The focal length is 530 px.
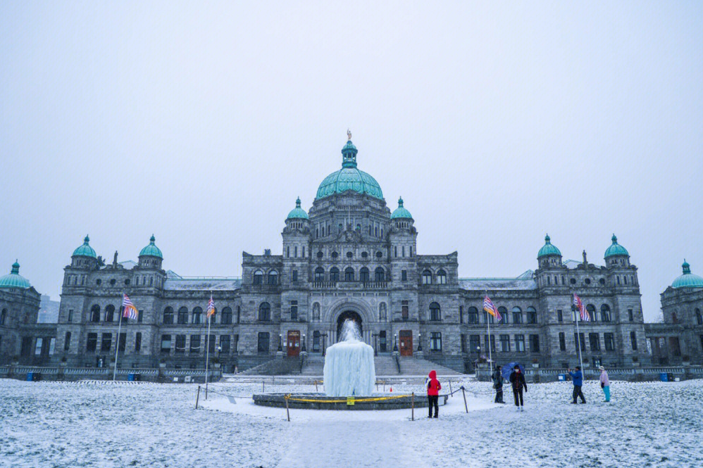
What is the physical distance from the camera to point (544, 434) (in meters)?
14.1

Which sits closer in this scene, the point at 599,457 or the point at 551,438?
the point at 599,457

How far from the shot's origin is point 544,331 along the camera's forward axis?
6594 cm

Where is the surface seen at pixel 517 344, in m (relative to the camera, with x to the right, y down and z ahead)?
(20.98, 14.01, 66.88)

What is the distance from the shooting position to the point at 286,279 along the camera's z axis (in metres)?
61.2

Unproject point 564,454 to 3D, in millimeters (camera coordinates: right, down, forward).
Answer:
(4579, 4744, 11376)

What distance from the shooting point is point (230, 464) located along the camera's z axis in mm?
10314

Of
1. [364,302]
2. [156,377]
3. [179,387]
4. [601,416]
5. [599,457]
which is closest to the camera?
[599,457]

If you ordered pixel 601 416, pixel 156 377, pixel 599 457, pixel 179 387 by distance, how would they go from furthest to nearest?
pixel 156 377 > pixel 179 387 > pixel 601 416 > pixel 599 457

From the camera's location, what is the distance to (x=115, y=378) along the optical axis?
46.7m

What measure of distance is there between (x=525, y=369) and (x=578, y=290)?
2543 centimetres

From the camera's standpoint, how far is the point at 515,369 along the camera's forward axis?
73.1 ft

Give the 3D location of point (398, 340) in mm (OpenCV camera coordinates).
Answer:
(5237, 11936, 58991)

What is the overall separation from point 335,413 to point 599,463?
37.0 ft

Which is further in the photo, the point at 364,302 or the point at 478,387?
the point at 364,302

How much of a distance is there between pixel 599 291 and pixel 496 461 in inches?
2438

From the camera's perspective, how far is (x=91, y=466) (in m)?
9.84

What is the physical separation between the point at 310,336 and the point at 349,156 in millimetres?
30239

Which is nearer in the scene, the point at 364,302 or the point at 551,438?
the point at 551,438

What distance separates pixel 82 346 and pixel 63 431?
56.3 meters

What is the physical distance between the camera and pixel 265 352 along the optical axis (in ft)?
201

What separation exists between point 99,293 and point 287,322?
990 inches

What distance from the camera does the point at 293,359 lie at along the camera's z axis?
5614 cm
